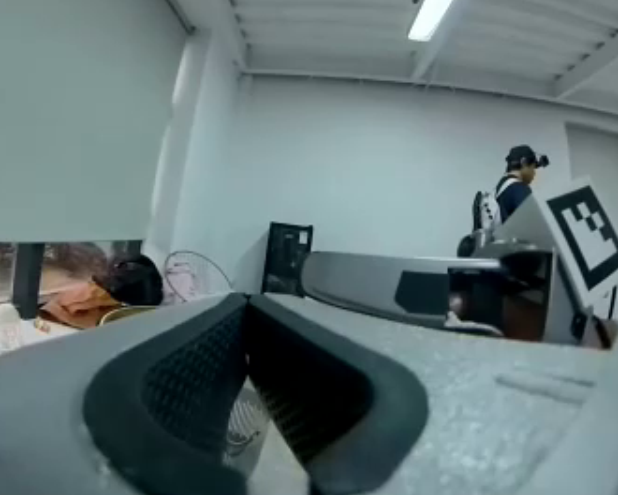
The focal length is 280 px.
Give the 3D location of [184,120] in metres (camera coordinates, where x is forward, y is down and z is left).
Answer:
(1.859, -0.937, 0.944)

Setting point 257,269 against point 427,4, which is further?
point 257,269

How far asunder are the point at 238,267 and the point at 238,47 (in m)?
2.346

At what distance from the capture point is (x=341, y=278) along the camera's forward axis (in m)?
0.152

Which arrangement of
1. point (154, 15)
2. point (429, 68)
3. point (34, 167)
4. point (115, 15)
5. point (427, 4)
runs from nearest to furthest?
1. point (34, 167)
2. point (115, 15)
3. point (154, 15)
4. point (427, 4)
5. point (429, 68)

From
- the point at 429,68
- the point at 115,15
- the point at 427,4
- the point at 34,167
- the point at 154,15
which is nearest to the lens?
the point at 34,167

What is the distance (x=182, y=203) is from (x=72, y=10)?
4.855 ft

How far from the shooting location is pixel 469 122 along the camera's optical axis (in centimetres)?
287.9

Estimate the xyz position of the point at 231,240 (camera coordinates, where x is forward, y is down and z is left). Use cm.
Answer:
(296.7, -4.8, 81.2)

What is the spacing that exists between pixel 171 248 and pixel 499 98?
3823mm

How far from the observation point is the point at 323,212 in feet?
9.657

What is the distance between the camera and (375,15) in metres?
2.004

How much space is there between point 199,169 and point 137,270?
1020mm

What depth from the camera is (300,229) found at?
2.542 meters

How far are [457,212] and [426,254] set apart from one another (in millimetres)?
543

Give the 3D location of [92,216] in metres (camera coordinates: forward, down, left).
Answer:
(1.275, -0.099, 1.165)

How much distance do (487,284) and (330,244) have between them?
111.01 inches

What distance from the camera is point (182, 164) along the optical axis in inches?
74.03

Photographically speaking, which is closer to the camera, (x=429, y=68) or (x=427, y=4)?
(x=427, y=4)

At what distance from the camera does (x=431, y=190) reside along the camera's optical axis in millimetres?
2918

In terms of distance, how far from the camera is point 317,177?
292.5 cm

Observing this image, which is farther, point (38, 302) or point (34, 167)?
point (38, 302)

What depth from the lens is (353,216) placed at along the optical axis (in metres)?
2.942
